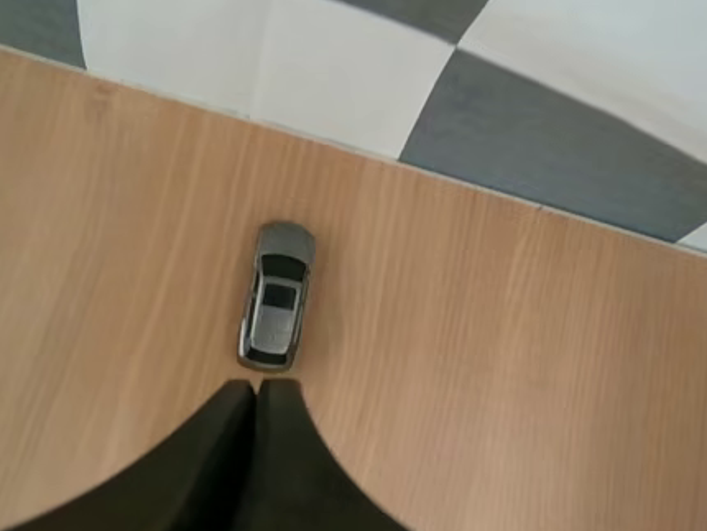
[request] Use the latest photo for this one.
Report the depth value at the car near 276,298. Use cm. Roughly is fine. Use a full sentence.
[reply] From the lens, the car near 276,298 is about 27 cm away.
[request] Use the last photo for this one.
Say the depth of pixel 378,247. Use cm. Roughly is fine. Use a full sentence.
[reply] In camera coordinates, pixel 378,247 has a depth of 31 cm.
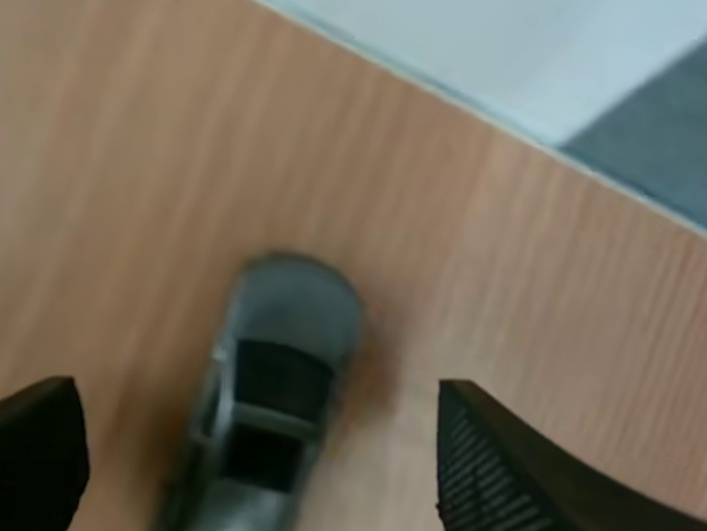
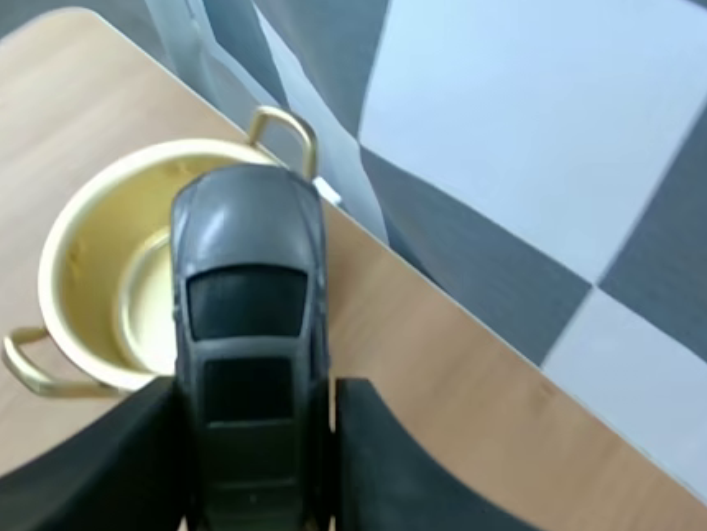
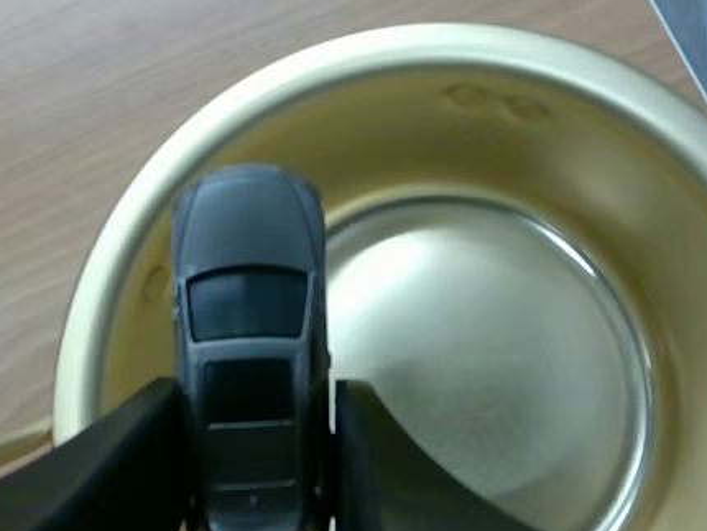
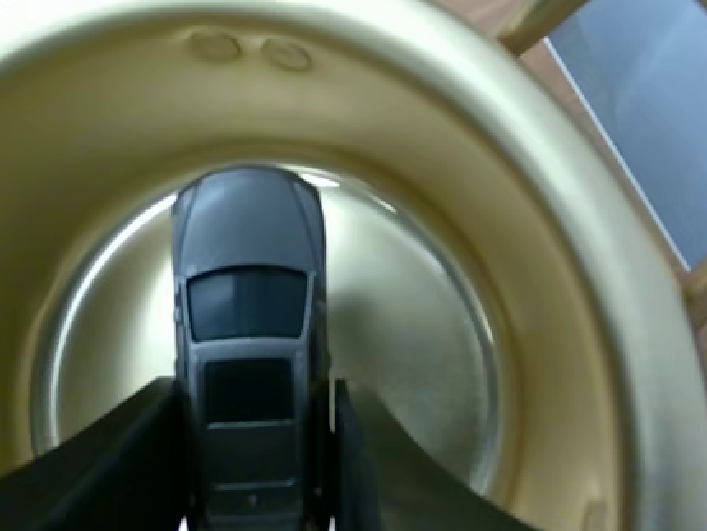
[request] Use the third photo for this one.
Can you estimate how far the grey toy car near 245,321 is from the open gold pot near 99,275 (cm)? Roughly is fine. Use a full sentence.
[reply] The direct distance between the open gold pot near 99,275 and the grey toy car near 245,321 works out to 34 cm.
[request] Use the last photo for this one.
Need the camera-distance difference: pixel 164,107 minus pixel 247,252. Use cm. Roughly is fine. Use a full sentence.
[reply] Depth-wise, pixel 164,107 exceeds pixel 247,252 by 3 cm.
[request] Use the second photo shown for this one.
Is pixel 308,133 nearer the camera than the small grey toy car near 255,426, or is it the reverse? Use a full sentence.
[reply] Of pixel 308,133 and the small grey toy car near 255,426, the camera is closer to the small grey toy car near 255,426.
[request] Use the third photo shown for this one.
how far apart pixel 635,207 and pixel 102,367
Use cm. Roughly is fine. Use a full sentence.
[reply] Measured in 3D, the distance from pixel 635,207 to pixel 102,367 is 27 cm.
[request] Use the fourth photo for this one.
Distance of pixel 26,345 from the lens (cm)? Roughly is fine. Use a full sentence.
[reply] Pixel 26,345 sits 23 cm from the camera.
